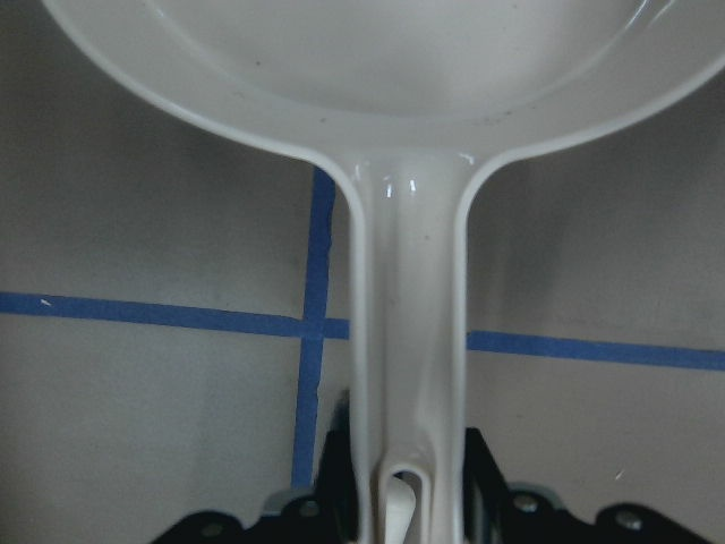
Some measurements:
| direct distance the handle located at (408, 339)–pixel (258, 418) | 13.3 centimetres. |
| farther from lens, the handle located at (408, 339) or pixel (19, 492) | Pixel (19, 492). |
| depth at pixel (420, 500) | 14.0 centimetres. |
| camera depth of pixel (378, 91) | 18.5 centimetres. |
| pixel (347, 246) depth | 22.0 centimetres. |
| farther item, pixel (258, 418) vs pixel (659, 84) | Pixel (258, 418). |
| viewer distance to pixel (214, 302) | 22.8 centimetres. |
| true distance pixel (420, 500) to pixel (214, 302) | 12.8 centimetres. |
